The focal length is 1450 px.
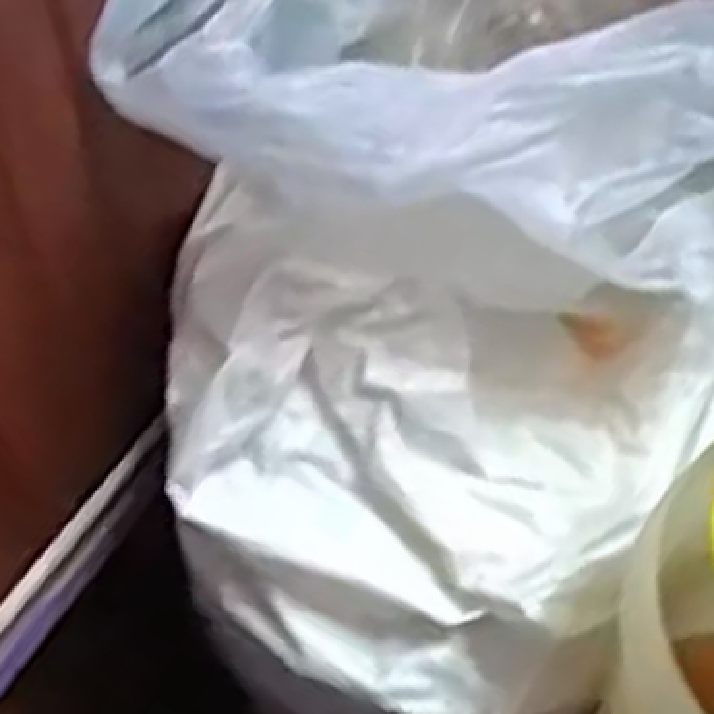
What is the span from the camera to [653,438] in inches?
23.48

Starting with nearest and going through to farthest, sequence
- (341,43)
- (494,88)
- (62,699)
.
1. (494,88)
2. (341,43)
3. (62,699)

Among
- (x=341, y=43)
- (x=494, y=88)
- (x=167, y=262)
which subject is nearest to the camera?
(x=494, y=88)

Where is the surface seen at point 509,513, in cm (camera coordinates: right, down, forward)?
(6.1, 6.2, 57.1)

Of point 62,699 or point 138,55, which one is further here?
point 62,699

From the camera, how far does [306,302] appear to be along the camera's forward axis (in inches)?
21.21

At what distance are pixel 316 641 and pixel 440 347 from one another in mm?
125

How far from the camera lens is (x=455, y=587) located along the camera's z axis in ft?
1.850

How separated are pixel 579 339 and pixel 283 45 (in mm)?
179

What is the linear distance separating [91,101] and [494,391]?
0.643 ft

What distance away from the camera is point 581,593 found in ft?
1.802

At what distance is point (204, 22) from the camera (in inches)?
20.21

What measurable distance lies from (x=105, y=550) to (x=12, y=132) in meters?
0.211

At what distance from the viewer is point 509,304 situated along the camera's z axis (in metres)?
0.597

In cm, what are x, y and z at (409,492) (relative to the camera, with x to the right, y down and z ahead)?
(2.1, 5.3, 56.5)

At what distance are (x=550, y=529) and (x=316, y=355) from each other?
116mm

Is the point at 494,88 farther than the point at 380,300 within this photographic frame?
No

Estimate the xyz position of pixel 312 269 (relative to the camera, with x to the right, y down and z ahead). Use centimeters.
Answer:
(-1.6, -3.3, 54.7)

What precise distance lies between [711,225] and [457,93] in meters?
0.107

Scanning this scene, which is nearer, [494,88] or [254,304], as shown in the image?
[494,88]

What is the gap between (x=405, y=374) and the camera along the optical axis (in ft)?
1.846

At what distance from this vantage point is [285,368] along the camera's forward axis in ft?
1.803

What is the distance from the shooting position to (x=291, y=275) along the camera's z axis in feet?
1.784
